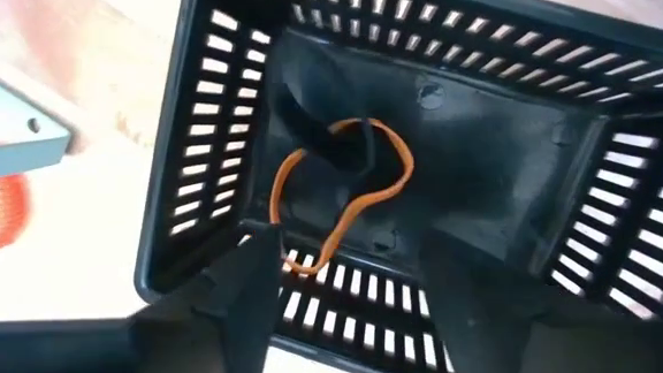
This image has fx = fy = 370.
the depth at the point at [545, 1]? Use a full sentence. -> In camera coordinates, the point at [545, 1] has a depth of 3.5 inches.
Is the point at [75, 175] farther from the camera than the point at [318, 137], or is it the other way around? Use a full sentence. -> Between the point at [75, 175] and the point at [318, 137], the one lying at greater depth is the point at [75, 175].
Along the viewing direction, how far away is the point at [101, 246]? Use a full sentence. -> The point at [101, 246] has a depth from the camera of 7.0 inches.
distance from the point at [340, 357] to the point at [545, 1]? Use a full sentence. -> Measured in 3D, the distance from the point at [340, 357] to the point at [545, 1] is 4.4 inches.
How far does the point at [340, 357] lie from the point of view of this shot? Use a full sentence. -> The scene depth at the point at [340, 357] is 4.6 inches.
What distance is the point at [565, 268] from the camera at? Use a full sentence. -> Along the camera's viewing axis, the point at [565, 268] is 5.7 inches out.
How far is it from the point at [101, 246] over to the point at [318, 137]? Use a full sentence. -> In the real scene, the point at [101, 246] and the point at [318, 137] are separated by 4.8 inches, point to point.
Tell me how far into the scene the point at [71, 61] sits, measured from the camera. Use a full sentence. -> The point at [71, 61] sits 6.3 inches from the camera.
